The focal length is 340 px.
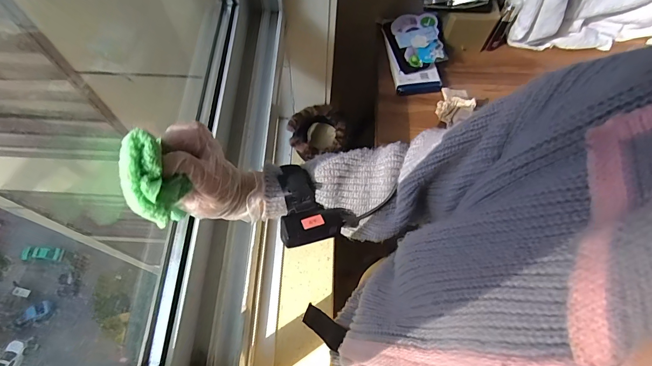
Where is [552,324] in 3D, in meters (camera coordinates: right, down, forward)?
(0.108, 0.068, 0.167)

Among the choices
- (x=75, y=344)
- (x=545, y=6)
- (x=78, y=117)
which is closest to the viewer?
(x=75, y=344)

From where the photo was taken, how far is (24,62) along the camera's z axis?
47.59 inches

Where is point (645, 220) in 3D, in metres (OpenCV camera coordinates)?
(0.127, 0.016, 0.143)

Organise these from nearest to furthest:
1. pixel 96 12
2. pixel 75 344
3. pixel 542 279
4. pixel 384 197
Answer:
1. pixel 542 279
2. pixel 75 344
3. pixel 384 197
4. pixel 96 12

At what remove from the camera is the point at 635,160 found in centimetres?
17.7

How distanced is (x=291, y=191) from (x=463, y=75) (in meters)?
0.743

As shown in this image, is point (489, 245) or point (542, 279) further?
point (489, 245)

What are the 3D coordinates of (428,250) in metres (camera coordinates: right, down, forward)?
(0.076, 0.051, 0.261)

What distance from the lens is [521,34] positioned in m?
0.892

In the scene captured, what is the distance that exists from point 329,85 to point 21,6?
34.14 inches

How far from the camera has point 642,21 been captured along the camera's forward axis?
38.02 inches

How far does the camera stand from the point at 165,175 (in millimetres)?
289

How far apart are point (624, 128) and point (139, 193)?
0.311 m

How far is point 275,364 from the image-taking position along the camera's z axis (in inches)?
29.23

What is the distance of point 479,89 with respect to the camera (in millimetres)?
923

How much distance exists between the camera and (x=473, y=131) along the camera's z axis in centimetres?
30.8

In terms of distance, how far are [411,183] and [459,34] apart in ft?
2.410

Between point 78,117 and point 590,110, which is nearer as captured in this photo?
point 590,110

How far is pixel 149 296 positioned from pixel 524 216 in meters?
0.379

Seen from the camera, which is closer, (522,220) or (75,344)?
(522,220)

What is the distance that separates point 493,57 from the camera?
0.980 m

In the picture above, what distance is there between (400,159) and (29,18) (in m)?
1.159
